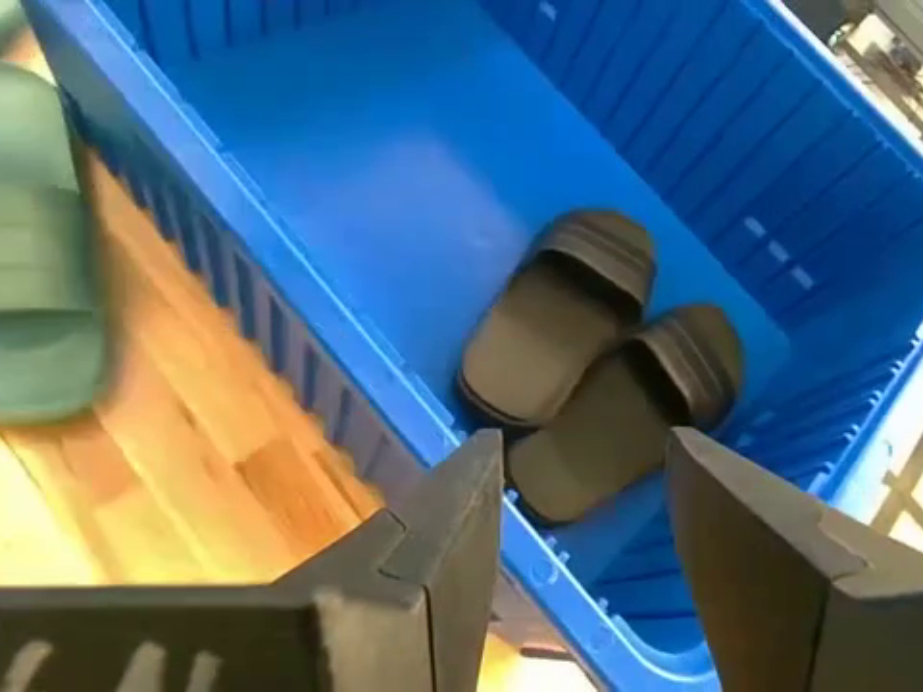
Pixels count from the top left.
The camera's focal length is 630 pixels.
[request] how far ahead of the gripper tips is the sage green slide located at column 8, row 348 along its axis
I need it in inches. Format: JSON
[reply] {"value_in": 9.1}
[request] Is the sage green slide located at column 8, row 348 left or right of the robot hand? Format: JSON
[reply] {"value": "left"}
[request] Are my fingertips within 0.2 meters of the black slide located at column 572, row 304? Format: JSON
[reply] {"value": false}
